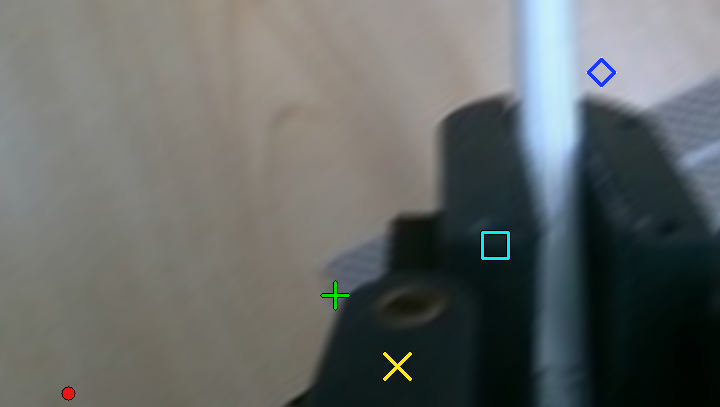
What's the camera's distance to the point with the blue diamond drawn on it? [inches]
6.3 inches
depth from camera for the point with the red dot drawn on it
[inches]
6.6 inches
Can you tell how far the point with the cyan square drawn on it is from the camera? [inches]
3.1 inches
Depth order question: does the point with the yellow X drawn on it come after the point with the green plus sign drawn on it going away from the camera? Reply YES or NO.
NO
